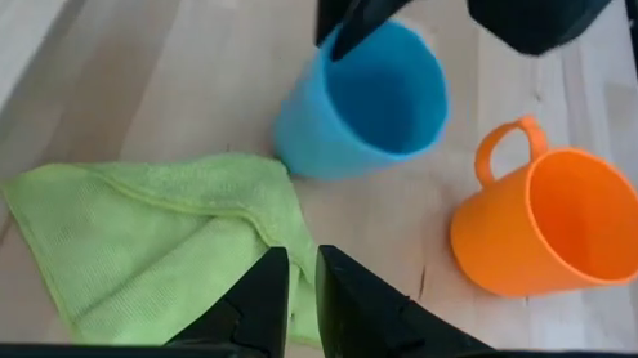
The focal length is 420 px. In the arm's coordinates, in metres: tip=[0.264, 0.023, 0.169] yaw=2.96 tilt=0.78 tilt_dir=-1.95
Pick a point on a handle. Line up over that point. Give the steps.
Handle: pixel (525, 124)
Spot straight below the gripper: (228, 330)
Error right in the picture ≈ 0.186 m
Error up in the picture ≈ 0.128 m
Picture right, in the arm's axes = (cos(yaw), sin(yaw)) = (cos(2.96), sin(2.96)) = (-0.984, 0.181)
Picture up, in the arm's axes = (-sin(yaw), cos(yaw)) = (-0.181, -0.984)
Move = error right × picture right + error up × picture up = 0.186 × (-0.984, 0.181) + 0.128 × (-0.181, -0.984) = (-0.206, -0.092) m
Goal = tip + move = (0.264, 0.023) + (-0.206, -0.092) = (0.058, -0.069) m
Length of the move = √((-0.206)² + (-0.092)²) = 0.226 m
Lined up already (within 0.02 m)? 0.226 ≥ 0.02, so no
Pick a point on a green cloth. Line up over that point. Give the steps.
Green cloth: pixel (147, 233)
Spot straight below the gripper: (228, 330)
Error right in the picture ≈ -0.056 m
Error up in the picture ≈ 0.057 m
Picture right, in the arm's axes = (cos(yaw), sin(yaw)) = (cos(2.96), sin(2.96)) = (-0.984, 0.181)
Picture up, in the arm's axes = (-sin(yaw), cos(yaw)) = (-0.181, -0.984)
Move = error right × picture right + error up × picture up = -0.056 × (-0.984, 0.181) + 0.057 × (-0.181, -0.984) = (0.045, -0.066) m
Goal = tip + move = (0.264, 0.023) + (0.045, -0.066) = (0.309, -0.043) m
Length of the move = √(0.045² + (-0.066)²) = 0.080 m
Lined up already (within 0.02 m)? 0.080 ≥ 0.02, so no
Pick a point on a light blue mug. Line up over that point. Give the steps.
Light blue mug: pixel (361, 119)
Spot straight below the gripper: (228, 330)
Error right in the picture ≈ 0.083 m
Error up in the picture ≈ 0.139 m
Picture right, in the arm's axes = (cos(yaw), sin(yaw)) = (cos(2.96), sin(2.96)) = (-0.984, 0.181)
Picture up, in the arm's axes = (-sin(yaw), cos(yaw)) = (-0.181, -0.984)
Move = error right × picture right + error up × picture up = 0.083 × (-0.984, 0.181) + 0.139 × (-0.181, -0.984) = (-0.107, -0.122) m
Goal = tip + move = (0.264, 0.023) + (-0.107, -0.122) = (0.157, -0.099) m
Length of the move = √((-0.107)² + (-0.122)²) = 0.162 m
Lined up already (within 0.02 m)? 0.162 ≥ 0.02, so no
